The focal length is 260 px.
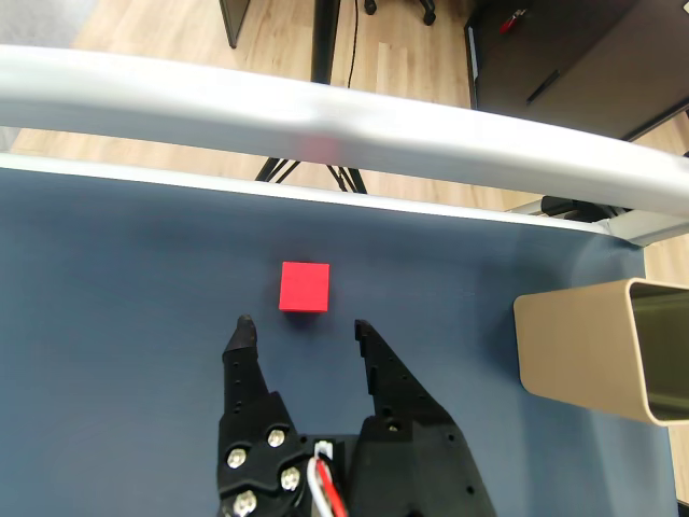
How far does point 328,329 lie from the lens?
7.93 inches

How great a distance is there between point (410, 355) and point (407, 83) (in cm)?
153.8

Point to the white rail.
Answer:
(345, 119)

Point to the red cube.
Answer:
(306, 288)

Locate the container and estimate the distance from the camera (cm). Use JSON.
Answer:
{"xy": [604, 350], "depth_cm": 14.9}

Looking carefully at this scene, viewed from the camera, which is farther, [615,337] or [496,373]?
[496,373]

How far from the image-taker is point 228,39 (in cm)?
123.2

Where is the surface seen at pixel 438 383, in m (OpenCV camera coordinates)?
(0.078, 0.096, 0.202)

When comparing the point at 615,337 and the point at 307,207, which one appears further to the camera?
the point at 307,207

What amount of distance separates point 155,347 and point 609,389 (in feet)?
0.928

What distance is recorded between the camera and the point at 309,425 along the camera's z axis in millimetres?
184

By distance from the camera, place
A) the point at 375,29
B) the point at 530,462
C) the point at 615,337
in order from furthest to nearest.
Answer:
1. the point at 375,29
2. the point at 530,462
3. the point at 615,337

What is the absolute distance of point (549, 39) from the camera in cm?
92.3

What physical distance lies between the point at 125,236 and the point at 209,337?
0.099m

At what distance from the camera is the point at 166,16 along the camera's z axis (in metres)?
1.244

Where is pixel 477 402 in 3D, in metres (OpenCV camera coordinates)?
(0.109, 0.111, 0.203)

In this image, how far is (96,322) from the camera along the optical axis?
0.605ft

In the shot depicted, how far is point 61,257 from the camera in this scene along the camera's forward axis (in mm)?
189

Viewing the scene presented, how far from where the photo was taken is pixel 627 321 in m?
0.140

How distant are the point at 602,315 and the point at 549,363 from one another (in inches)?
1.97
